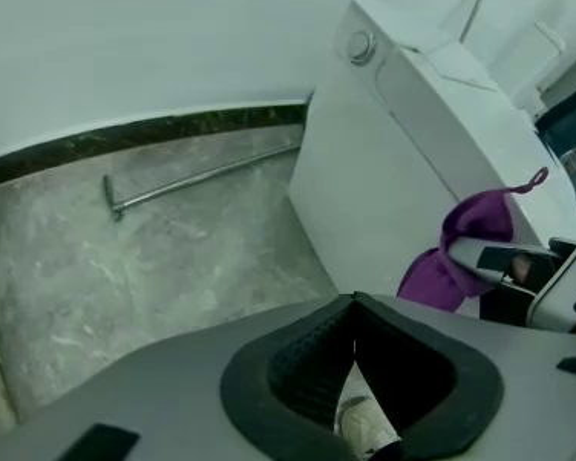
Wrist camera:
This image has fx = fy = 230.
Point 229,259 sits 564 millimeters from the camera.
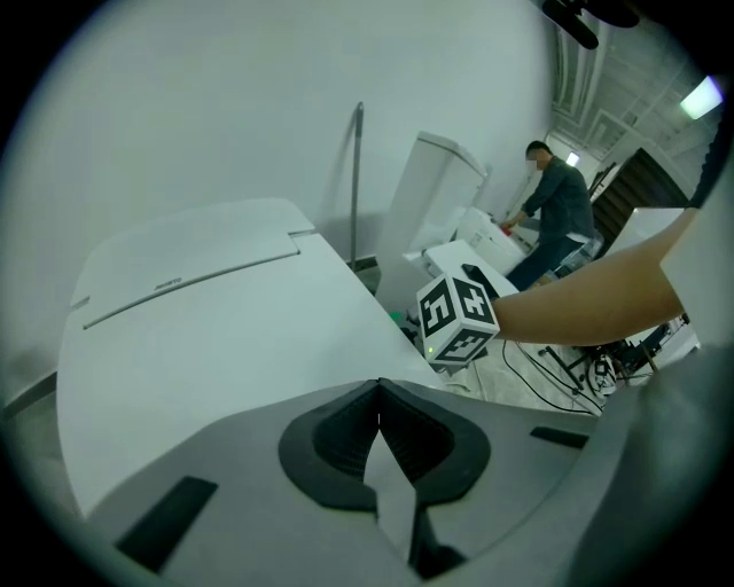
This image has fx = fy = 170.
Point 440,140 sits 313 millimeters from the camera.
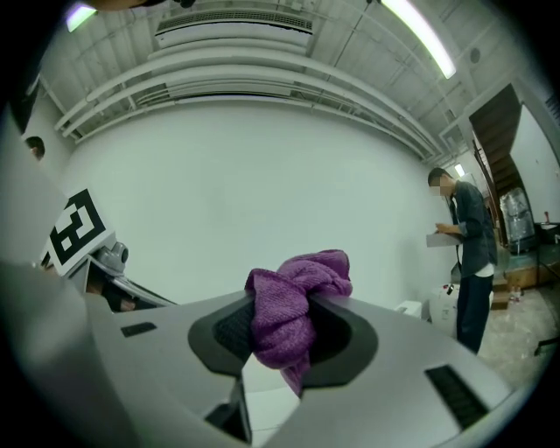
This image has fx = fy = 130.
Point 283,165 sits 893 millimeters from the camera.
